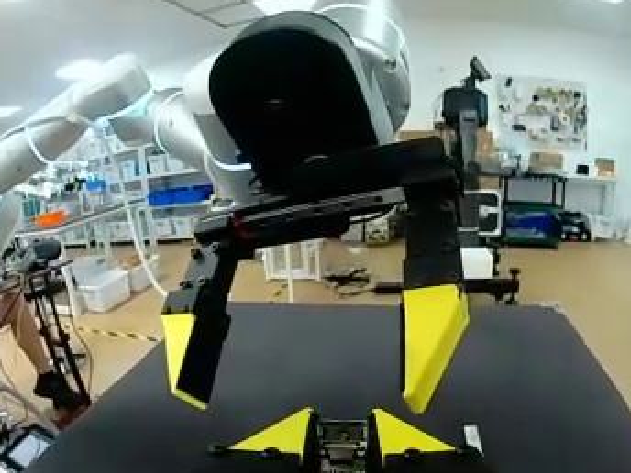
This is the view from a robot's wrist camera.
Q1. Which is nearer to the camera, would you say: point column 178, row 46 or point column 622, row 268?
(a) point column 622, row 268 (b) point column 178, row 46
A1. (a) point column 622, row 268

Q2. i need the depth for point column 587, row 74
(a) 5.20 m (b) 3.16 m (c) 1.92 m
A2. (b) 3.16 m

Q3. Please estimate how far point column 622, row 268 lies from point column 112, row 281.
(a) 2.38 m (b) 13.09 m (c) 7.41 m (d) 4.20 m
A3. (d) 4.20 m

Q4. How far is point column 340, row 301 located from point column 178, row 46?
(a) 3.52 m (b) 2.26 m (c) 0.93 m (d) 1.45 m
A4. (a) 3.52 m

